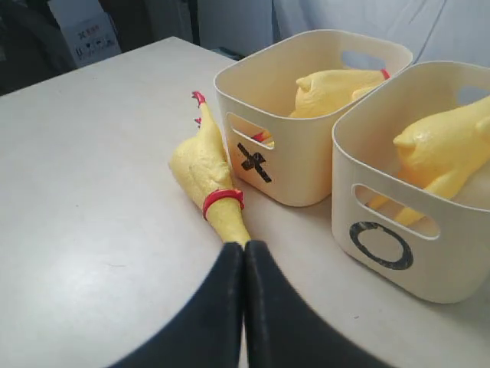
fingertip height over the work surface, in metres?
0.260 metres
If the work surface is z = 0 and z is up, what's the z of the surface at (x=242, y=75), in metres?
0.135 metres
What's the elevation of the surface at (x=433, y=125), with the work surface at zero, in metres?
0.130 metres
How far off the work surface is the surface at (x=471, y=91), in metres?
0.113 metres
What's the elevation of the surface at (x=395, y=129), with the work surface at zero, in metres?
0.082 metres
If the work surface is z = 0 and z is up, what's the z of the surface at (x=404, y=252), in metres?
0.062 metres
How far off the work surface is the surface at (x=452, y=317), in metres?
0.000 metres
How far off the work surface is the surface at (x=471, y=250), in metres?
0.098 metres
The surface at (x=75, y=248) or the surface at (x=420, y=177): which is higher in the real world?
the surface at (x=420, y=177)
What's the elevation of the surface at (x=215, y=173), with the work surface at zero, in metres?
0.083 metres
